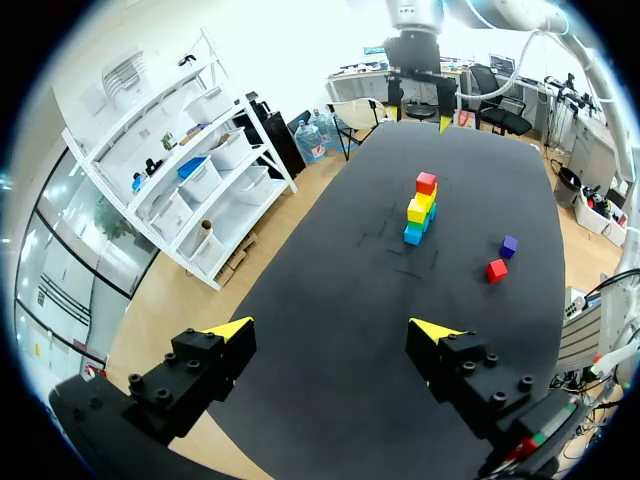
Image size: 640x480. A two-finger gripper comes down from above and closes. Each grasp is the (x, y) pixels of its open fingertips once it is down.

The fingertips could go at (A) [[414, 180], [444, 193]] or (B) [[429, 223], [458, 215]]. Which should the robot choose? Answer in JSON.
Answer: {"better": "A", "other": "misses"}

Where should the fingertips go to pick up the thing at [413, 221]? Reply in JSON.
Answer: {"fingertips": [[407, 191], [439, 200]]}

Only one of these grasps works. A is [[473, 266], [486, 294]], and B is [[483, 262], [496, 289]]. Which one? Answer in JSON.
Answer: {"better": "B", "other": "misses"}

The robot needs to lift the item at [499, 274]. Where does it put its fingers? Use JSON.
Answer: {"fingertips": [[478, 276], [509, 269]]}

